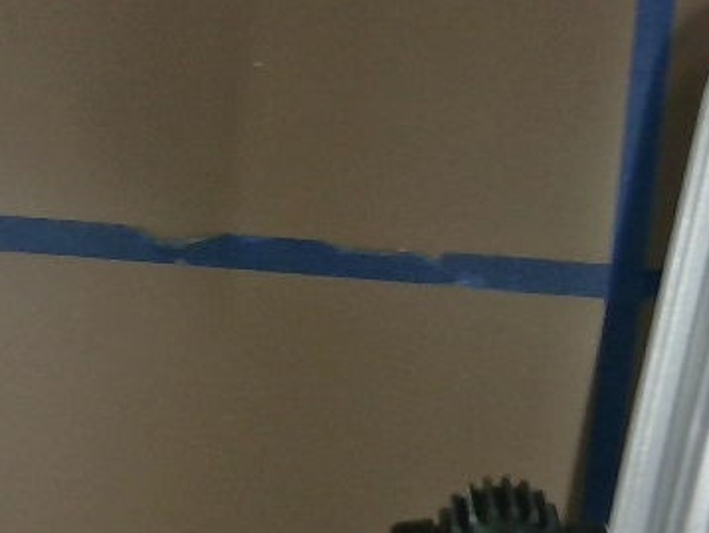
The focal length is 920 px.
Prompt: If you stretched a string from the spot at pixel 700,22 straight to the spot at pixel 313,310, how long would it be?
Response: 129 millimeters

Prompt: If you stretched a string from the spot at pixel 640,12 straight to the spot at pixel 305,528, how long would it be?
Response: 174 millimeters

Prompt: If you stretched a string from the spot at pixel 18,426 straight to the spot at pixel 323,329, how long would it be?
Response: 92 millimeters

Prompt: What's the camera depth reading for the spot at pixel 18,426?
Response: 273 millimeters

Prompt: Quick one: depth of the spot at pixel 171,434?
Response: 271 millimeters

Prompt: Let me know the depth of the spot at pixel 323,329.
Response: 260 millimeters

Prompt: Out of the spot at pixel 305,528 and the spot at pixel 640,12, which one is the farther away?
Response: the spot at pixel 305,528

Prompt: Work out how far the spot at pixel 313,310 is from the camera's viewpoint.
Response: 258 millimeters

